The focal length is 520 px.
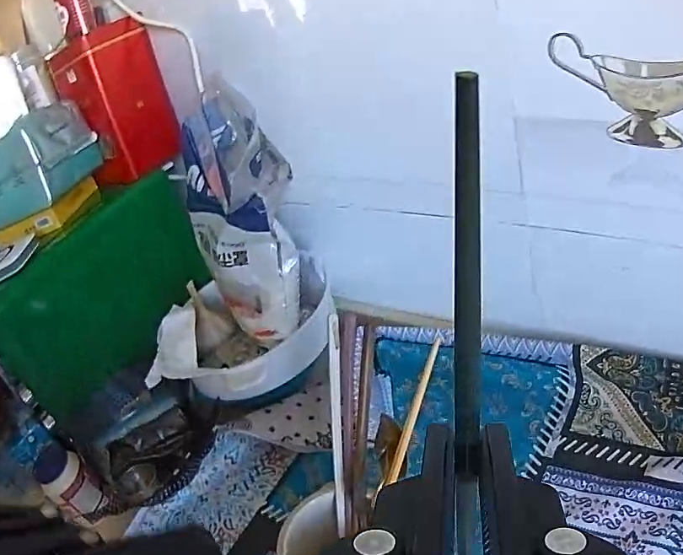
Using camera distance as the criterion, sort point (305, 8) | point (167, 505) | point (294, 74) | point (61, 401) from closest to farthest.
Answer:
point (305, 8) → point (294, 74) → point (167, 505) → point (61, 401)

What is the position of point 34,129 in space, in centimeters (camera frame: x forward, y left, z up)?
(48.6, 34.7, 16.3)

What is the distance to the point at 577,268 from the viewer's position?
396mm

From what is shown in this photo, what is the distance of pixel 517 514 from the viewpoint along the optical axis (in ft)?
0.266

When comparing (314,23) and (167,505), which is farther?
(167,505)

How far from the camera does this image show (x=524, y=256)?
0.423 metres

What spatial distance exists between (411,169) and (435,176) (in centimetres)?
2.3

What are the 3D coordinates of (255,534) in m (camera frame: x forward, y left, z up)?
(0.445, 0.090, -0.236)

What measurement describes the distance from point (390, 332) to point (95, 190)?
42.3cm

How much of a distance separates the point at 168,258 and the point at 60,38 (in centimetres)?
34.8

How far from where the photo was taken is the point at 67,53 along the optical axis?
1.714ft

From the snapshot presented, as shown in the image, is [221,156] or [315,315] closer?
[221,156]

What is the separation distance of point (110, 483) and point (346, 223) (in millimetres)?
374

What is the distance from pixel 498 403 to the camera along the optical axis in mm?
479

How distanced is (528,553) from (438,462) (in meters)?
0.031

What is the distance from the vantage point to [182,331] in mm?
525

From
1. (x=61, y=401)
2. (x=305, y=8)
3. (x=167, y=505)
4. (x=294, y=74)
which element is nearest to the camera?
(x=305, y=8)

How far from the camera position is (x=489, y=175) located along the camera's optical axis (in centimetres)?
39.9

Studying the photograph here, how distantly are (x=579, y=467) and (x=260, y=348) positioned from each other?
33.4 cm

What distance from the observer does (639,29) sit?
258 mm

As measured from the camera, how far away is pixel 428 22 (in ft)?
1.149

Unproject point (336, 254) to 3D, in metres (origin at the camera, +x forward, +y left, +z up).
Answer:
(0.578, 0.005, 0.026)

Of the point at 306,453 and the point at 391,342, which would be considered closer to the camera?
the point at 306,453
